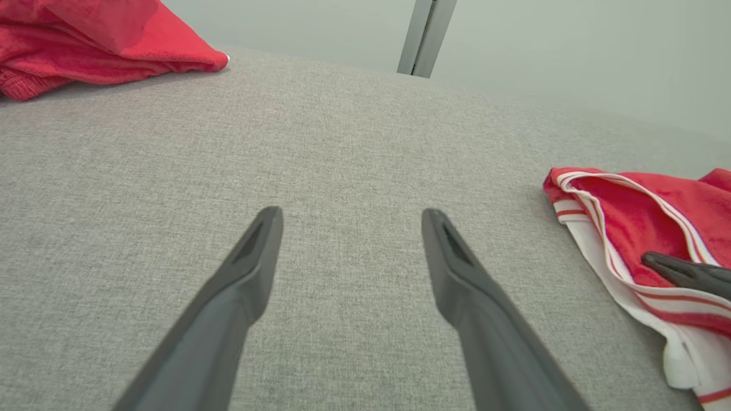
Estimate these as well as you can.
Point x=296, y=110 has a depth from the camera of 29.6 centimeters.
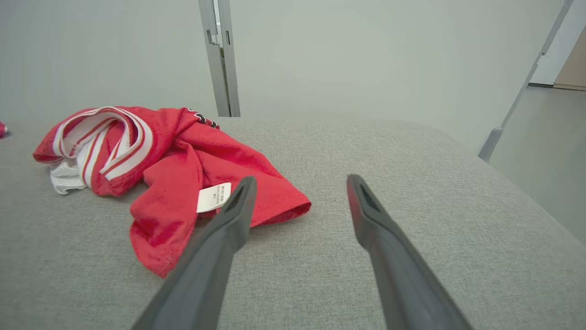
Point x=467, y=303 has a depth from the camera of 17.9 centimeters.
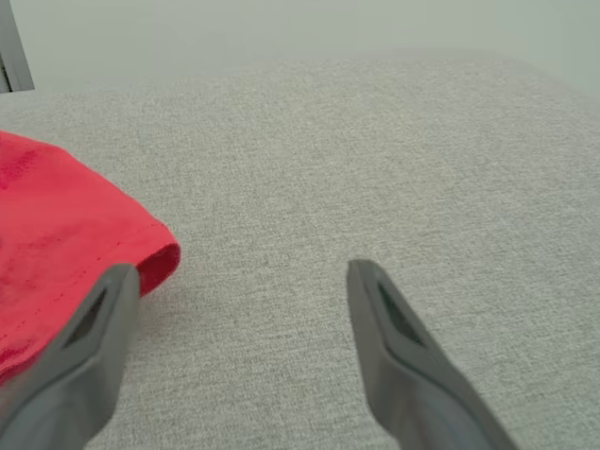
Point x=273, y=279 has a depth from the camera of 23.1 centimeters.
